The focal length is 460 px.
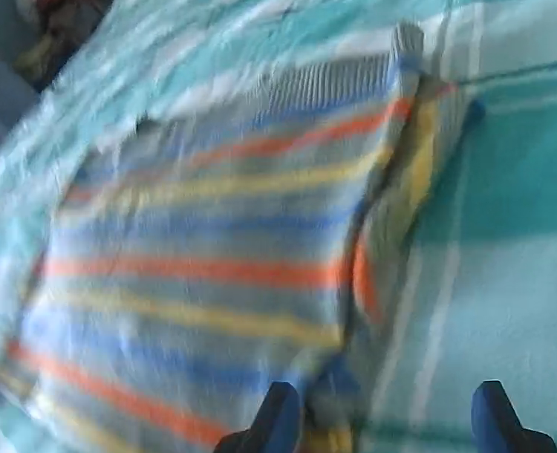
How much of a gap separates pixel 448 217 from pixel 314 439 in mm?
108

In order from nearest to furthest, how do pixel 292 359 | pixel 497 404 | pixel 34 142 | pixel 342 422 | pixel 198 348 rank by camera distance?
pixel 497 404
pixel 342 422
pixel 292 359
pixel 198 348
pixel 34 142

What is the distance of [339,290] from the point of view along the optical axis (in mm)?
187

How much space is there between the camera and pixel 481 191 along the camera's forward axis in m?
0.185

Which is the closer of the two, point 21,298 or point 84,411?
point 84,411

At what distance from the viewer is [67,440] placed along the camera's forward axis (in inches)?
9.97

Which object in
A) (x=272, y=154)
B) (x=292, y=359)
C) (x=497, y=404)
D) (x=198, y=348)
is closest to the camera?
(x=497, y=404)

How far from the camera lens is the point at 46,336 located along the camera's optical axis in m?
0.336

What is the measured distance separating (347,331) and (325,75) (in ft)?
0.569

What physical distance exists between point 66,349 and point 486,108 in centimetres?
31.4

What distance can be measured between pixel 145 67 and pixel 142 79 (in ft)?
0.153

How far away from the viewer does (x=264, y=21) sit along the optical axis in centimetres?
46.1

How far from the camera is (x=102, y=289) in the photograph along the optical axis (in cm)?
30.6

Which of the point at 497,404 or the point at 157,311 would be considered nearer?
the point at 497,404

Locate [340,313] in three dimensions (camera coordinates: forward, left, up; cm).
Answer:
(18.2, -2.5, -3.5)

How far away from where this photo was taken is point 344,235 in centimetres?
19.9

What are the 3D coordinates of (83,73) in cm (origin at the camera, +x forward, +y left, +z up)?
(102.2, 49.6, 37.8)

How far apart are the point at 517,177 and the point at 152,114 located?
15.22 inches

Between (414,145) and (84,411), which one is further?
(84,411)

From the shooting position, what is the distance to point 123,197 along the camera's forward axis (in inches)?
14.17

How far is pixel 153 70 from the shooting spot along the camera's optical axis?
1.916 ft

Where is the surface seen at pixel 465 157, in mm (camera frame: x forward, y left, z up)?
(201, -86, 34)

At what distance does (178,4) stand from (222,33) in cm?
43.6
